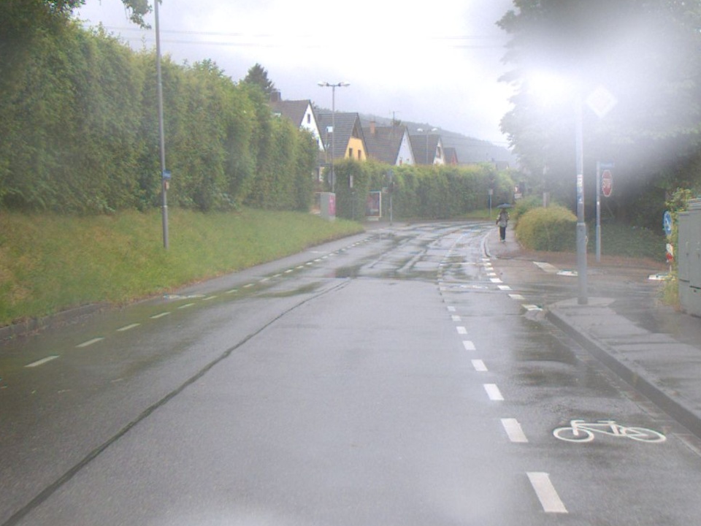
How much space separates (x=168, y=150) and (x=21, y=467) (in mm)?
29420

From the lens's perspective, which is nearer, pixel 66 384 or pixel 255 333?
pixel 66 384

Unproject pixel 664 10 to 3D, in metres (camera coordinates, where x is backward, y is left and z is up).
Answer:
(-40.50, -10.94, 8.37)

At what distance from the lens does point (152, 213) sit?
34151mm

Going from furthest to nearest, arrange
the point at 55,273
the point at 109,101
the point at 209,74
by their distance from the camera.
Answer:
1. the point at 209,74
2. the point at 109,101
3. the point at 55,273

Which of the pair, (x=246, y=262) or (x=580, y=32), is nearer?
(x=246, y=262)

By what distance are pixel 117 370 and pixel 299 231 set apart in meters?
38.3

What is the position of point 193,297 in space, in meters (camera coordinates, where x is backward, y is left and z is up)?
(-28.97, 3.83, -0.80)

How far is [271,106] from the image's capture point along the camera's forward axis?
2142 inches

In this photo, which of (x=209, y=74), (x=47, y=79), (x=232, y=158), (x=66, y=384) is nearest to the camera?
(x=66, y=384)

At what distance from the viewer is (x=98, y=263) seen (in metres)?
24.5

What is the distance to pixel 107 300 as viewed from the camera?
21.4m

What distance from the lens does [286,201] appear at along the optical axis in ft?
203

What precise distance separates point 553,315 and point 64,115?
46.2ft

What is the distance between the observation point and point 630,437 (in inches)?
327

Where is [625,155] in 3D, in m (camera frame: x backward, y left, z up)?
(-43.64, -10.27, 3.83)

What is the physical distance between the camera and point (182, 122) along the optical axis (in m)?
37.6

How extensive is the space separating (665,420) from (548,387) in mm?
1700

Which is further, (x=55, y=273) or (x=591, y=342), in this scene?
(x=55, y=273)

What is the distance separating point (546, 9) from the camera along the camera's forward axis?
4453cm

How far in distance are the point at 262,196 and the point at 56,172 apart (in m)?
28.8

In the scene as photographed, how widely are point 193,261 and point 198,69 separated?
1540 centimetres

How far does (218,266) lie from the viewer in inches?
1235
